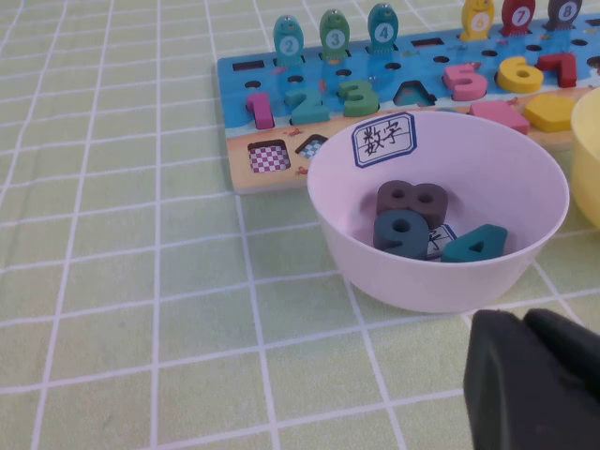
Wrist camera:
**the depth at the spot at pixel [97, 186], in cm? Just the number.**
37.4

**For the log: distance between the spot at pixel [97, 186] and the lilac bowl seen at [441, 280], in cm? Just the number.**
23.8

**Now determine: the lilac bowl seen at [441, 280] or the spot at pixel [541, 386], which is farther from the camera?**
lilac bowl seen at [441, 280]

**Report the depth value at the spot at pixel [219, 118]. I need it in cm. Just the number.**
43.0

